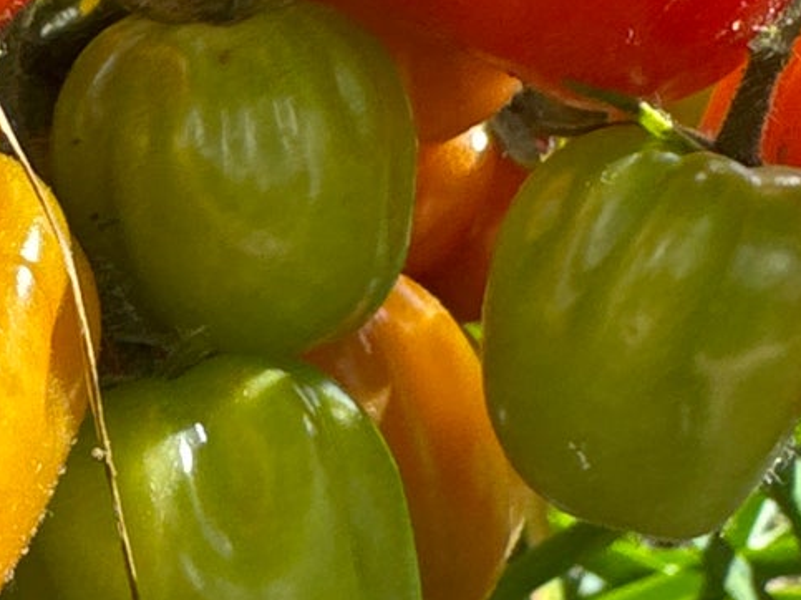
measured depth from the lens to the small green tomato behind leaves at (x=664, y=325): 33.7 centimetres
